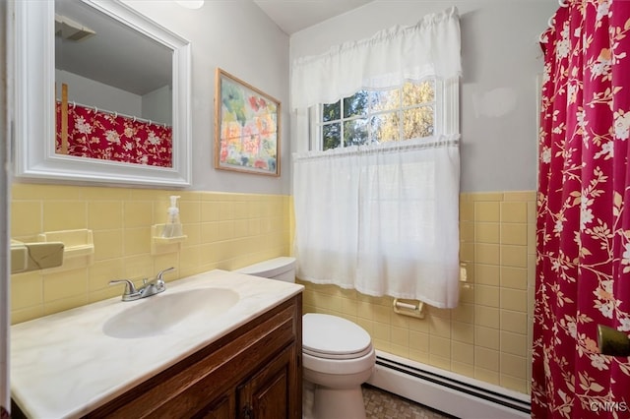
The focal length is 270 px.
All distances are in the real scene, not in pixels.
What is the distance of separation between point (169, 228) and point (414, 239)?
3.96 ft

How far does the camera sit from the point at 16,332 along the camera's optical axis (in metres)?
0.72

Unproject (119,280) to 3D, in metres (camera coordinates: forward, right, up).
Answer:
(0.97, -0.71, -0.26)

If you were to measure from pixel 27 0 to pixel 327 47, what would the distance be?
1.44m

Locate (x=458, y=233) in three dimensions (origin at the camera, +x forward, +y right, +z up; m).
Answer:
(1.35, 0.73, -0.12)

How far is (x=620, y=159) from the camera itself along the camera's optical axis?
608 mm

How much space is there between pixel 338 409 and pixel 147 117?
1.58 meters

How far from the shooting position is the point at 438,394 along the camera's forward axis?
1.42m

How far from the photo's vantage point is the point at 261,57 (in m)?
1.68

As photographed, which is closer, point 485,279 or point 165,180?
point 165,180

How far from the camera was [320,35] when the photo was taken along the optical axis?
1.81 m

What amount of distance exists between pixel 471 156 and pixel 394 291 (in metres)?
0.84

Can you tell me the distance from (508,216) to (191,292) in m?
1.50

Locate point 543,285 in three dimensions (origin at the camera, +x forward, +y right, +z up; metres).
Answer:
(1.10, 0.95, -0.32)

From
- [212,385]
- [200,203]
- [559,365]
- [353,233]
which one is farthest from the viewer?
[353,233]

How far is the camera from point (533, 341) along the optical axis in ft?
3.92

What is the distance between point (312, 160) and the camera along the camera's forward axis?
1.75 m

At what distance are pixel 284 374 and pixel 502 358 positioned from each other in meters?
1.11

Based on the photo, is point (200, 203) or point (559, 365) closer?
point (559, 365)

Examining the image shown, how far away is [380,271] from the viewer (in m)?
1.53

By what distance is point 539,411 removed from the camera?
1.14 meters

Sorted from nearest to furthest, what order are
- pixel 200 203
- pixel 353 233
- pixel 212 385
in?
pixel 212 385
pixel 200 203
pixel 353 233
